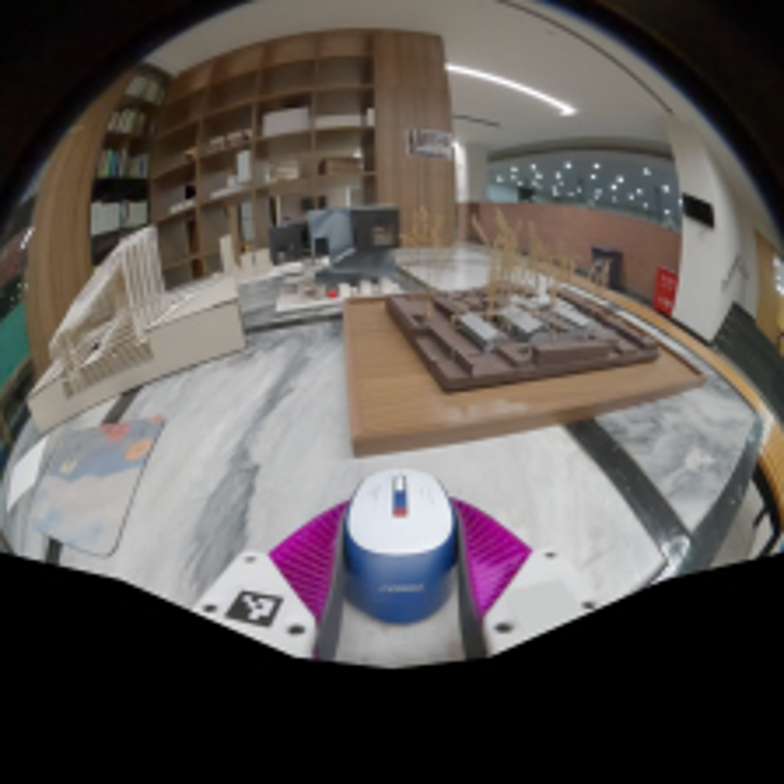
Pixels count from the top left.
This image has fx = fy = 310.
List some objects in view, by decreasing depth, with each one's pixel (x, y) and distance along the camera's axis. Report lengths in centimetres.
black computer monitor: [288, 239]; 63.2 cm
black computer monitor: [376, 229]; 56.2 cm
brown architectural model: [526, 323]; 36.8 cm
wooden board: [397, 404]; 30.1 cm

